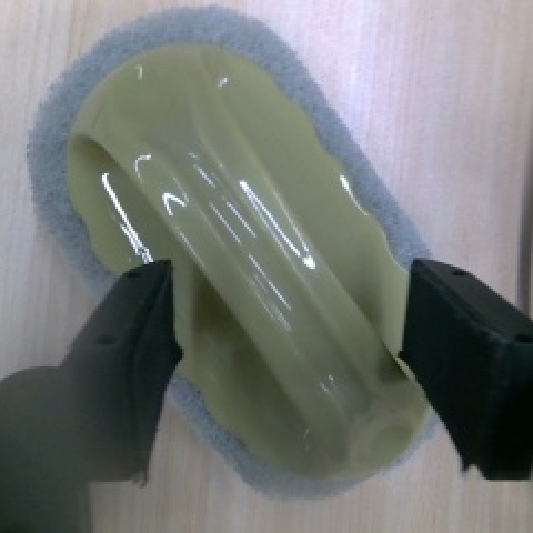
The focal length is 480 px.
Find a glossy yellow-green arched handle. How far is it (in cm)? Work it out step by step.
Position in the image: (207, 183)
Opposite edges: (118, 70), (397, 455)
Span in pixels = √((397 − 118)² + (455 − 70)²) = 475 px
Physical span ≈ 10.6 cm
Depth = focal length × physical span / span in pixels = 480 × 10.6 / 475 = 10.7 cm
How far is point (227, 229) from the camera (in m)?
0.098
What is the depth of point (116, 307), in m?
0.080
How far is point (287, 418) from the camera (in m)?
0.110
